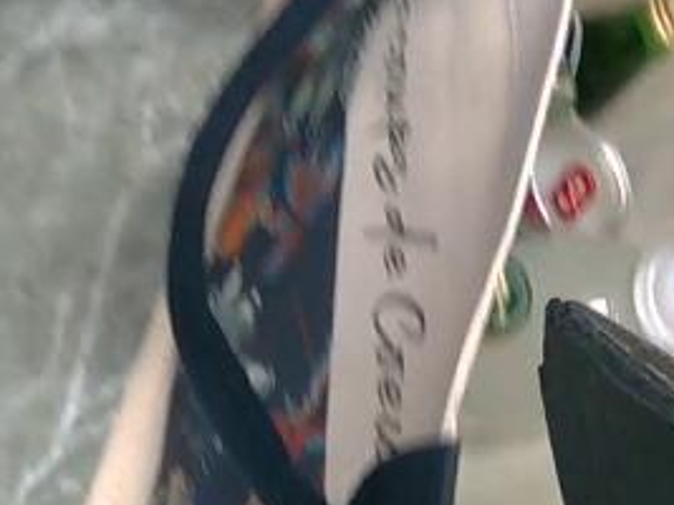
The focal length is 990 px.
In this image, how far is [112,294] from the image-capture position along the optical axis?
421mm

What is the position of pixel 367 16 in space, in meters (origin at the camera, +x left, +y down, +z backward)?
(-0.010, -0.079, -0.327)

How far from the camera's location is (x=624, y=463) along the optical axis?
0.366 ft

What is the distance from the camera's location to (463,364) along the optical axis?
0.196 m

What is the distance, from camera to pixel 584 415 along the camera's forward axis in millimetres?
127

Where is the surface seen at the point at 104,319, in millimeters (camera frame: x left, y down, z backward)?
(98, 28, -417)

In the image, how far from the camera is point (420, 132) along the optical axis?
0.883ft

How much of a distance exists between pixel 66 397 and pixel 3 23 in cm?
16.3

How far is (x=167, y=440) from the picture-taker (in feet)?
1.246

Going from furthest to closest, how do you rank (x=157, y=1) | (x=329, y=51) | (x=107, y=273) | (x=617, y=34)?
(x=157, y=1) → (x=107, y=273) → (x=617, y=34) → (x=329, y=51)

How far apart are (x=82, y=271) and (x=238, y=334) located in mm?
109

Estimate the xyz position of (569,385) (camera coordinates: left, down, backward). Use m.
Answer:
(-0.031, 0.017, -0.134)

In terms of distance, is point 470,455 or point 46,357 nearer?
point 46,357

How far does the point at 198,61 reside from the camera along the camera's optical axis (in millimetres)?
464

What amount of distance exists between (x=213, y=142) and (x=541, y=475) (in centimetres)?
20.1

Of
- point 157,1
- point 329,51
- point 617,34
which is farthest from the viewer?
point 157,1

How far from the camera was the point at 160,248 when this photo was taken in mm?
435

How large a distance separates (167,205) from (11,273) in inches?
3.01

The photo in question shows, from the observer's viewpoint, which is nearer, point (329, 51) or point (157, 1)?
point (329, 51)

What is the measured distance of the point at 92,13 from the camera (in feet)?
1.448

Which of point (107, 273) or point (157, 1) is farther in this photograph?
point (157, 1)

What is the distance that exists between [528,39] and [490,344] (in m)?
0.092

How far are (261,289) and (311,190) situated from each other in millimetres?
41
